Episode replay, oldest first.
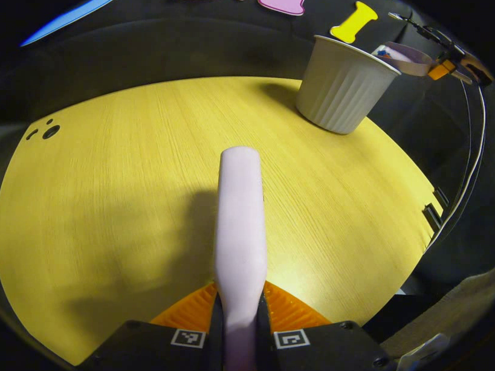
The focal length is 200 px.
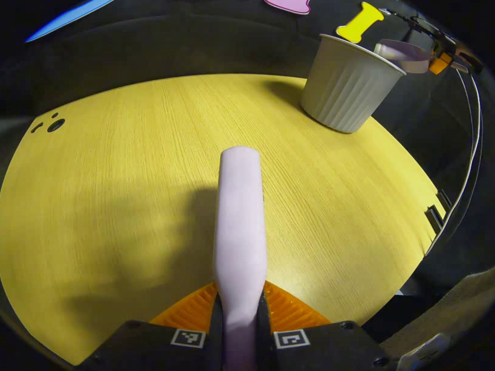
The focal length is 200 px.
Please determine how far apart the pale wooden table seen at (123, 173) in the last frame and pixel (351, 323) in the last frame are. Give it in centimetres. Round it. 30 cm
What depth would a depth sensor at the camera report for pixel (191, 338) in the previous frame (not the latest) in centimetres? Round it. 6 cm
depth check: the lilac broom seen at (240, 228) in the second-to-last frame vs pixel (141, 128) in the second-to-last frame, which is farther pixel (141, 128) in the second-to-last frame
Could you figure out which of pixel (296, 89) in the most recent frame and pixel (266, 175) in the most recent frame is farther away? pixel (296, 89) in the most recent frame
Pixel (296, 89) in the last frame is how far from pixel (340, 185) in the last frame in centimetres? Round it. 38 cm
